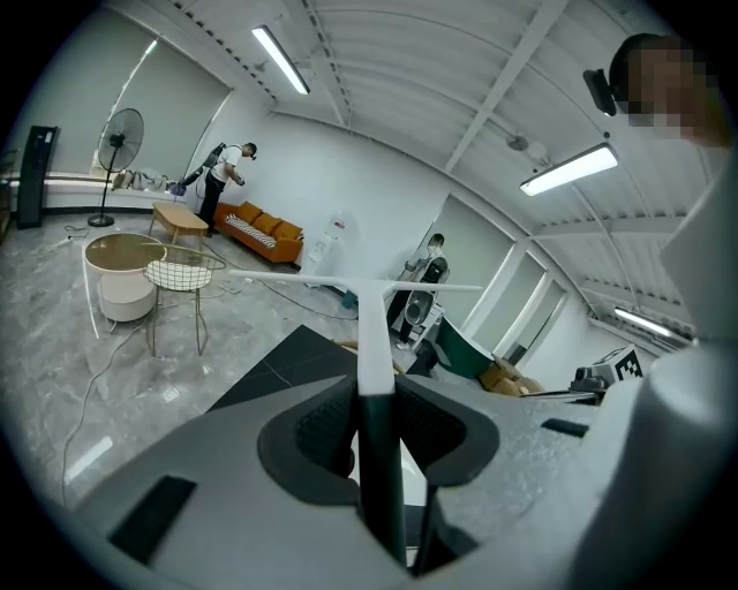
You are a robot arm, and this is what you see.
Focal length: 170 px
I want to know how far the point at [454, 153] is from the camera. (in m)

It's 1.75 metres away.

Report the point-to-point distance between the point at [454, 153] and the point at [506, 270]. (in m)

My estimate is 2.14 metres.

Need the farther of the point at [281, 364] and the point at [330, 203] from the camera.

That's the point at [330, 203].

The point at [506, 270] is how far from the camera (m)?

About 2.67 metres.

Between the point at [483, 146] and the point at [509, 222], how far is it (m)?

I'd say 1.56 metres.

